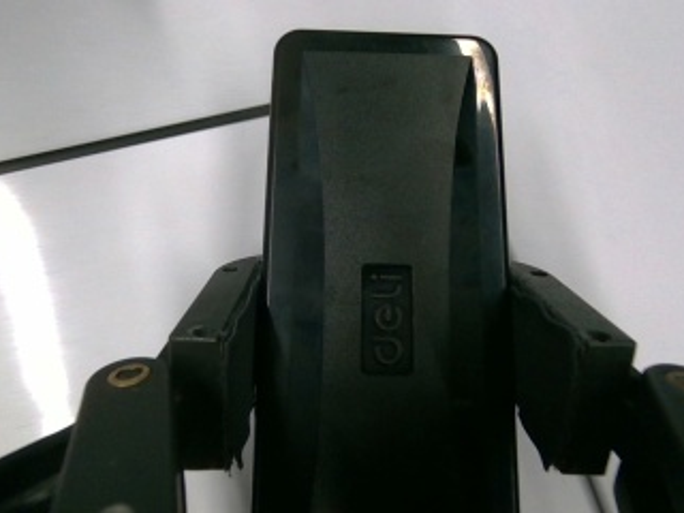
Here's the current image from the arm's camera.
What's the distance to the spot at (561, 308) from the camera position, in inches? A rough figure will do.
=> It's about 3 in away.
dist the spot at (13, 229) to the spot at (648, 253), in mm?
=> I'd say 179 mm.
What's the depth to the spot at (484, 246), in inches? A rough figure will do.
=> I'd say 3 in.
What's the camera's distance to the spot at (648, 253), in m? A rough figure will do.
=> That's 0.15 m.
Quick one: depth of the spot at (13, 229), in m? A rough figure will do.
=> Looks like 0.11 m.
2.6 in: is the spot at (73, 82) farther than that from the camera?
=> Yep.
